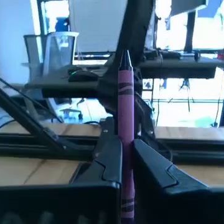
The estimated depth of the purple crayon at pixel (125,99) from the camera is 0.104 meters.
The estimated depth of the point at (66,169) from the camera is 0.386 meters.
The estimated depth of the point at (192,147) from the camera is 0.425 meters.
